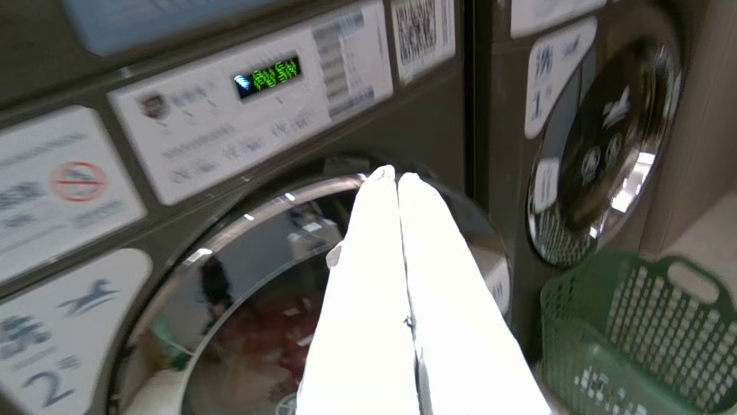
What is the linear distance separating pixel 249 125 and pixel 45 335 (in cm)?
25.3

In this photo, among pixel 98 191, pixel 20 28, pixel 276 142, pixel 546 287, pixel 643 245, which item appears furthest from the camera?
pixel 643 245

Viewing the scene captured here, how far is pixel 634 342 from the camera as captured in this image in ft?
3.73

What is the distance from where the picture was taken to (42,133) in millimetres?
332

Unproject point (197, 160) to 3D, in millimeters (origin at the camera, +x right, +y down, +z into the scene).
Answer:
(-154, -43, 417)

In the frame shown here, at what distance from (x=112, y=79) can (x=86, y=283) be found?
17.6 cm

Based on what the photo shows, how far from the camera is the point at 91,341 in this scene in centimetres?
41.5

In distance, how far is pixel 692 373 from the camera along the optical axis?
3.397 ft

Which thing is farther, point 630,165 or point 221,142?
point 630,165

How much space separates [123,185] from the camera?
1.256 ft

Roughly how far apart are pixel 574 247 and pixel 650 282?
0.615ft

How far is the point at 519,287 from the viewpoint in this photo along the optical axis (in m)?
0.97

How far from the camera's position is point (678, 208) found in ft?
4.57

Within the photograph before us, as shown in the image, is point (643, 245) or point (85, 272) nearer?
point (85, 272)

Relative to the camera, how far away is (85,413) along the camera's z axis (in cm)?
43.9

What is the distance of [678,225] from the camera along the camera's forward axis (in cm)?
144.7

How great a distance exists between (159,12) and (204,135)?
10.4 centimetres

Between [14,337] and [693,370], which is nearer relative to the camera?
[14,337]

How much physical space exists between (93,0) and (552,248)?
892 mm

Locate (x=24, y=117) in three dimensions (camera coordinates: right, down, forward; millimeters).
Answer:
(-242, -63, 321)

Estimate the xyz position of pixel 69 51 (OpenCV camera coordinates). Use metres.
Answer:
(-0.211, -0.110, 0.324)

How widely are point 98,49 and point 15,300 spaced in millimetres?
210

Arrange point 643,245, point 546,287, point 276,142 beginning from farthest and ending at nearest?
point 643,245 > point 546,287 > point 276,142
